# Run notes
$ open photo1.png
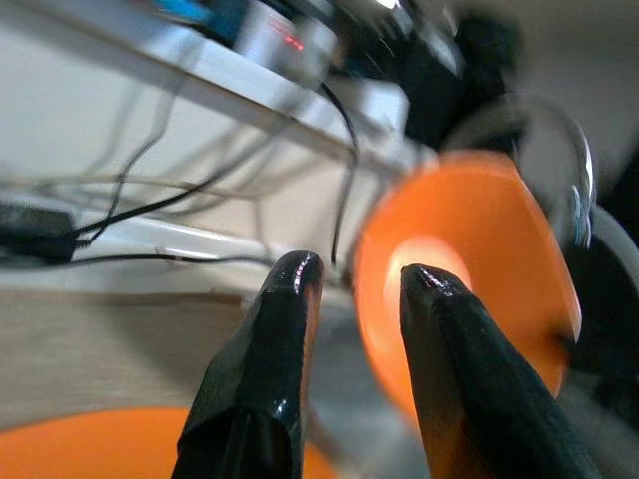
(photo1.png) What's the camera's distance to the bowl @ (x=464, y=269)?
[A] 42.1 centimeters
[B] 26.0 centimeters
[B] 26.0 centimeters
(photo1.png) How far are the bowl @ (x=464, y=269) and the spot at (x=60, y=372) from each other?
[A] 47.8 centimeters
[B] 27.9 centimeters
[B] 27.9 centimeters
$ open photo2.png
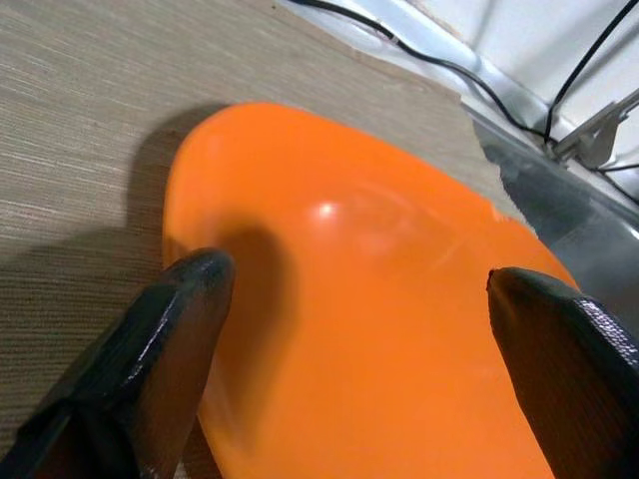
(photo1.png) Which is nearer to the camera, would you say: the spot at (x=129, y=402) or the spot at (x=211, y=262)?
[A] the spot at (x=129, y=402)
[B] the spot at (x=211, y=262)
[A] the spot at (x=129, y=402)
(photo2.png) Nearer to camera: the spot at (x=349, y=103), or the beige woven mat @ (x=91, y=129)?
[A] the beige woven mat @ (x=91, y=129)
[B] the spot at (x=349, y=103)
[A] the beige woven mat @ (x=91, y=129)
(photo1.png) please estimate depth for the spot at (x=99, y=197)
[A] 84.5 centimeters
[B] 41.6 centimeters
[B] 41.6 centimeters
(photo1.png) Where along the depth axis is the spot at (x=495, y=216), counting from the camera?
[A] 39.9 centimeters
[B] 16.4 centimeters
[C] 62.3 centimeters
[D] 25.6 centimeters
[D] 25.6 centimeters
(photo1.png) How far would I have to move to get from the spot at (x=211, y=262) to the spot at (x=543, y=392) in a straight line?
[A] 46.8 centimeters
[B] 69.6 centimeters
[A] 46.8 centimeters
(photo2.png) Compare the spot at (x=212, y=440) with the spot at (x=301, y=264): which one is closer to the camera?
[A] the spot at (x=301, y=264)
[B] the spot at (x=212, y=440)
[B] the spot at (x=212, y=440)
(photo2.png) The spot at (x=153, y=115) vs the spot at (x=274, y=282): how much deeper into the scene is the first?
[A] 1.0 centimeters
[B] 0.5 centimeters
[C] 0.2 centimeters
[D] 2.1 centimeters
[D] 2.1 centimeters
